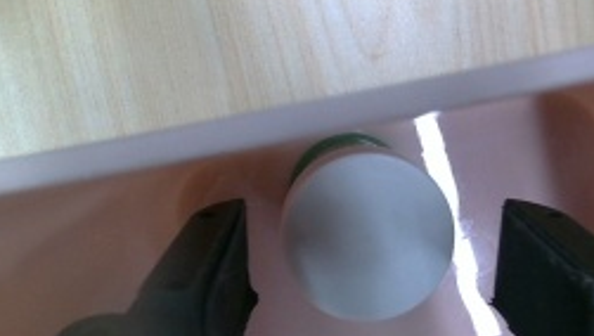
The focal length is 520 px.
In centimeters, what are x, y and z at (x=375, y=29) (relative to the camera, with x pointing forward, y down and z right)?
(16.7, -4.4, 2.5)

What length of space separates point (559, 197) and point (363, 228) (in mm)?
90

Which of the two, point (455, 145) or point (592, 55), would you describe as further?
point (455, 145)

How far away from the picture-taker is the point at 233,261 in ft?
0.296

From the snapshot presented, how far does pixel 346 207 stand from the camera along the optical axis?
0.116m

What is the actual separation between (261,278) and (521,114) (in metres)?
0.102

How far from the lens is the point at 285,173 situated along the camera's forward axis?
171mm

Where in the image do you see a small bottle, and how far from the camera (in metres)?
(370, 237), 0.116 metres

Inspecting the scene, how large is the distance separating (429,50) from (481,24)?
1.9 centimetres

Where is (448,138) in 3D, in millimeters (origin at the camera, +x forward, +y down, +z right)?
(167, -10, 50)

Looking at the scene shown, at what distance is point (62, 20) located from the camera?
0.562 ft

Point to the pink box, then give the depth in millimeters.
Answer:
[124, 157], 45 millimeters

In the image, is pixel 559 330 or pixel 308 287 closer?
pixel 559 330

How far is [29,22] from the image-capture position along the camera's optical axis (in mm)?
172

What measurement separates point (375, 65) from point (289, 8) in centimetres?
3.2

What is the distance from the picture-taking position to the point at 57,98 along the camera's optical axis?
0.173 m

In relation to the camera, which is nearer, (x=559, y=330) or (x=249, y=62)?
(x=559, y=330)

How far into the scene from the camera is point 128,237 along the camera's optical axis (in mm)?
169

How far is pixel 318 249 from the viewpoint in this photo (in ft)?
0.385
